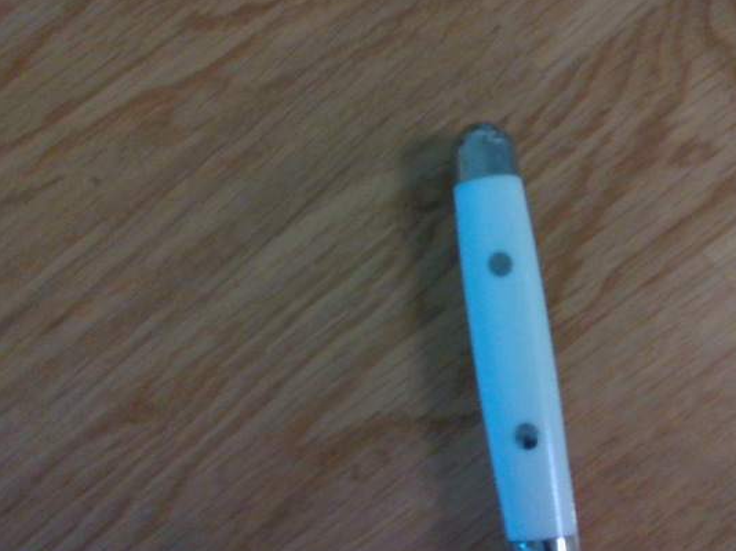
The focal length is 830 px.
Compute the depth of the spot at pixel (412, 203) in camera coordinates.
Answer: 19.1 cm
Report the depth value at the spot at pixel (171, 459).
Answer: 18.4 cm
Is the spot at pixel (295, 270) nearer than 24 cm to the camera or not?
Answer: Yes
depth from camera for the spot at pixel (324, 80)
Answer: 20.0 cm
